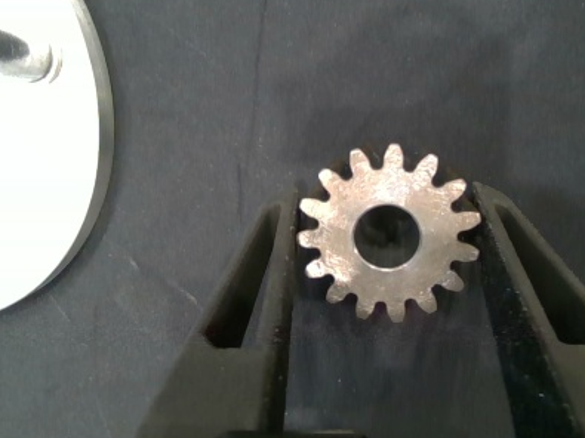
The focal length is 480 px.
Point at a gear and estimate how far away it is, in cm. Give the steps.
Position in the image: (379, 187)
Edge pixels: (383, 303), (395, 143)
Size in the image = √((395 - 383)² + (303 - 143)²) = 160 px
Actual size ≈ 3.9 cm
Depth = focal length × actual size / size in the image = 480 × 3.9 / 160 = 11.7 cm
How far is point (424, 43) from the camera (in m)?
0.121
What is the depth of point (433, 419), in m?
0.147
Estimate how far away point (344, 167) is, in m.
0.131
